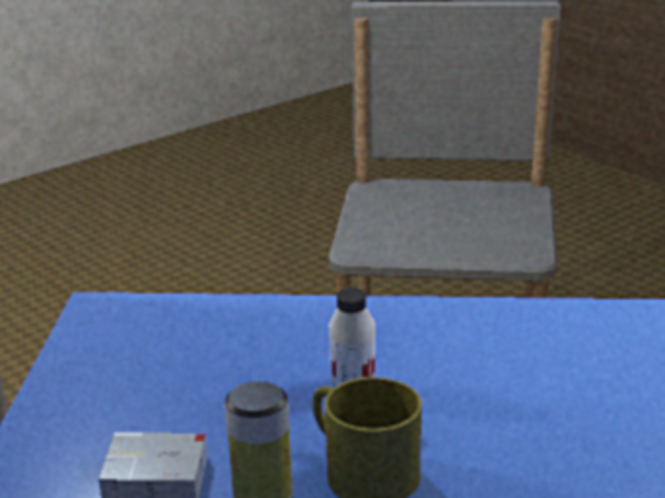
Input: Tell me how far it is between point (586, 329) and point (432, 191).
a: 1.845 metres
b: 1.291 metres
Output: b
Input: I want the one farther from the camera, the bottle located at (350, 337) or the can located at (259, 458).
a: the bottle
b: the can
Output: a
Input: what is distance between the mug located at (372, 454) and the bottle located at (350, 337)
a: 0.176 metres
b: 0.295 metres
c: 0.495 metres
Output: a
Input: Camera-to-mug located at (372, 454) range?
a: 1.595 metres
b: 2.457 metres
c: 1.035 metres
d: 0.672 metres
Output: c
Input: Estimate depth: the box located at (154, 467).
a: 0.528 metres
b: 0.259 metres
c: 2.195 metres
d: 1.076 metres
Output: d
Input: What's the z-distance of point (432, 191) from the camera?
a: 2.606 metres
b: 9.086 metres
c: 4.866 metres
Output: a
